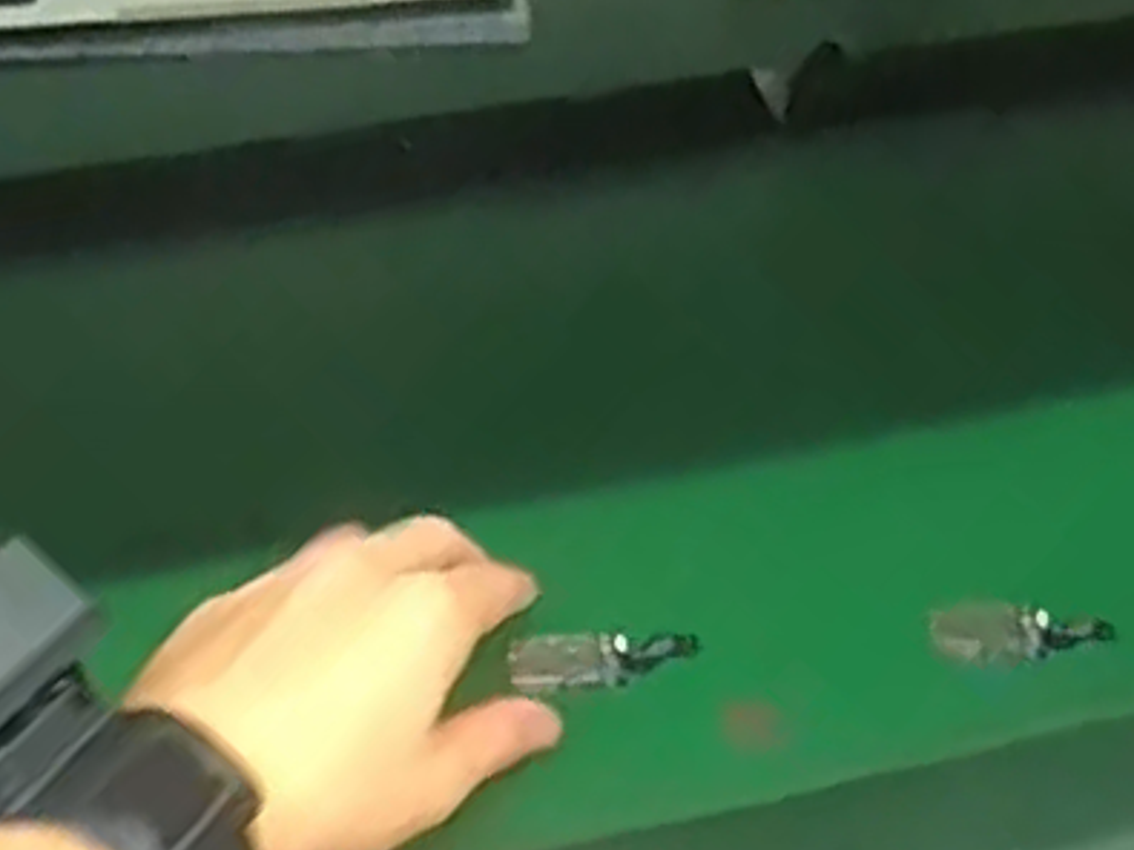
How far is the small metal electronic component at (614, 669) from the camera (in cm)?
50.5
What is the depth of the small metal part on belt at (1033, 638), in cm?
52.1
